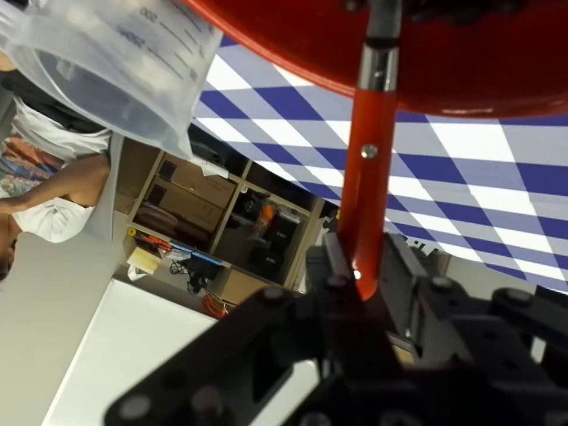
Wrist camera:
**Ranking the spoon @ column 370, row 171 and the jug @ column 127, row 77 by distance from the camera, which comes out farther?**
the jug

**What distance separates point column 549, row 268 from the camera?**
446 millimeters

**what depth is point column 247, row 367 at**
97 millimeters

**does point column 213, row 64 sit closer to the lens than point column 135, row 347 does**
yes

**How far is the jug @ column 127, row 77 away from the spoon @ column 370, row 171?**
105 millimeters

